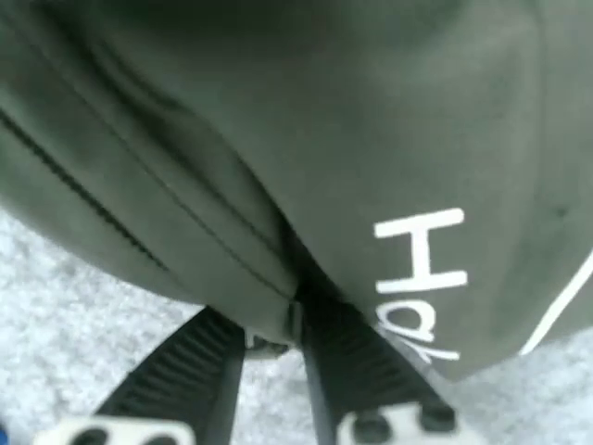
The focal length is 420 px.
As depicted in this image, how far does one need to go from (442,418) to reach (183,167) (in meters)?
0.072

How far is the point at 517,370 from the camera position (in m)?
0.150

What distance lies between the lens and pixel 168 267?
0.101 m

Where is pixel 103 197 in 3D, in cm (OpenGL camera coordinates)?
(-4.2, 0.5, -9.1)

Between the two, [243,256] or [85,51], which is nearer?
[85,51]

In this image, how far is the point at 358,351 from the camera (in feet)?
0.315

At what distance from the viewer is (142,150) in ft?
0.294

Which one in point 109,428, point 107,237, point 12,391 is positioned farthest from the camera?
point 12,391

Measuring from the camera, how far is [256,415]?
0.153 meters

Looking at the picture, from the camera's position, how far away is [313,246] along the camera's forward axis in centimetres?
10.6

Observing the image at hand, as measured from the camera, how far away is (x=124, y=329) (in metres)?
0.127

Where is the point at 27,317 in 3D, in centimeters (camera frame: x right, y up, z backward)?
(-7.8, -2.8, -12.2)

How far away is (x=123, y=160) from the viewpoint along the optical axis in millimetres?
89

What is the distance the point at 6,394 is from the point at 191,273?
0.091 metres

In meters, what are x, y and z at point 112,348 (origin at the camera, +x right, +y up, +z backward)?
(-0.057, -0.039, -0.131)

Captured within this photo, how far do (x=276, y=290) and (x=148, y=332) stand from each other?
0.046m

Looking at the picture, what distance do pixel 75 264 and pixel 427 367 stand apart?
11.7 cm

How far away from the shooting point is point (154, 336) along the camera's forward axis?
12.9 cm

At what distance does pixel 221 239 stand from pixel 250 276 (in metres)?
0.013

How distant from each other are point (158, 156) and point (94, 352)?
76mm

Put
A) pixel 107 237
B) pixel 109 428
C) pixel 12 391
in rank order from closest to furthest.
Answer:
1. pixel 109 428
2. pixel 107 237
3. pixel 12 391

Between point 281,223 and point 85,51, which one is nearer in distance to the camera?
point 85,51
